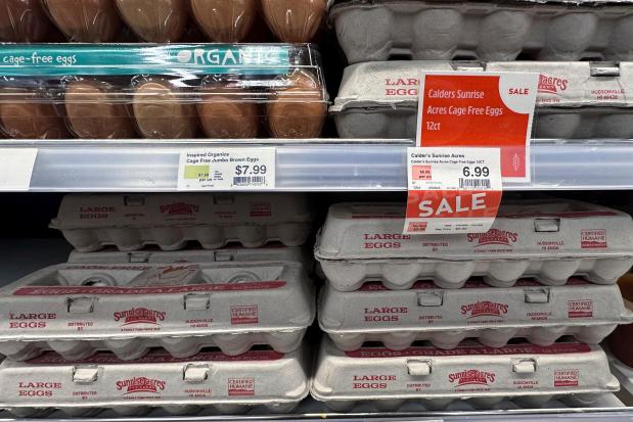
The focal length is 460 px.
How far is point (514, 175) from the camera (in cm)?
37.5
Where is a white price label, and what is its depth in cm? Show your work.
Location: (227, 169)
Opposite edges: (178, 171), (275, 168)
Apparent size = sqrt((275 - 178)^2 + (171 - 168)^2) = 97 px
True size ≈ 7.7 cm
Depth = focal length * true size / apparent size = 460 * 7.7 / 97 = 36.5 cm
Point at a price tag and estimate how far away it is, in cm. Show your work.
Location: (480, 114)
Opposite edges: (420, 94), (531, 131)
Apparent size = sqrt((531 - 420)^2 + (131 - 94)^2) = 117 px
True size ≈ 9.4 cm
Depth = focal length * true size / apparent size = 460 * 9.4 / 117 = 37.0 cm
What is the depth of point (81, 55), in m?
0.403
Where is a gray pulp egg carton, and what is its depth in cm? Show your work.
Location: (460, 376)
Opposite edges: (313, 379), (611, 373)
Apparent size = sqrt((611 - 313)^2 + (379 - 373)^2) = 298 px
True size ≈ 28.9 cm
Depth = focal length * true size / apparent size = 460 * 28.9 / 298 = 44.6 cm
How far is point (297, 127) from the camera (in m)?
0.415
